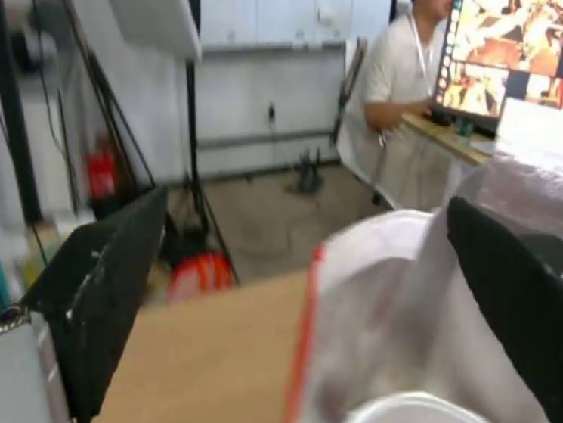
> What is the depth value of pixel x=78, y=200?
Somewhere near 5.9 feet.
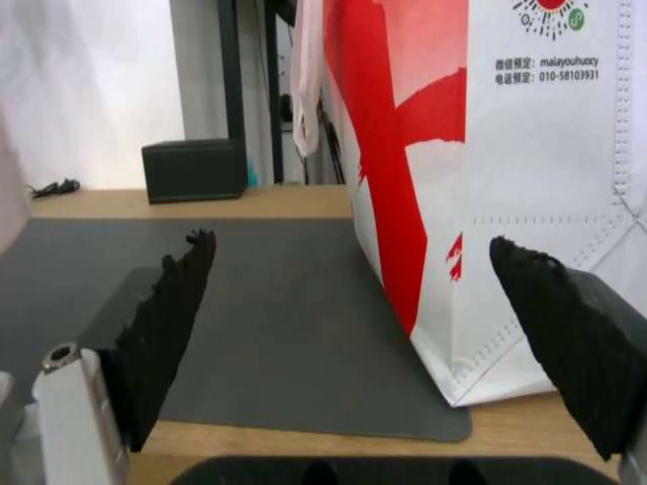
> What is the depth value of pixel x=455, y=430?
Somewhere near 0.7 feet.
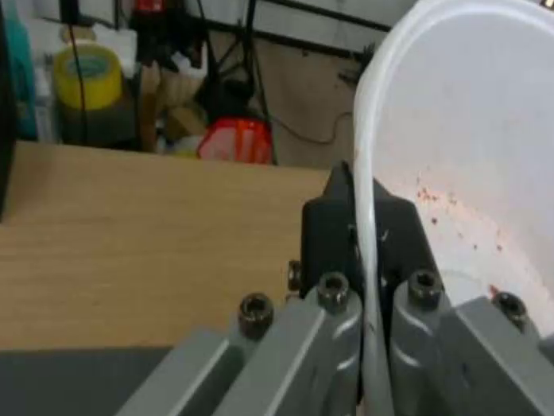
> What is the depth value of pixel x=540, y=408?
Somewhere near 0.2 feet.
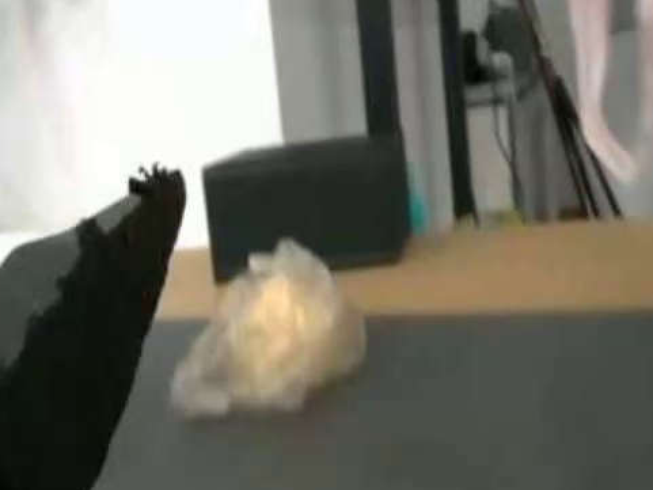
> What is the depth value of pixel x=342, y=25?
Somewhere near 3.4 feet.
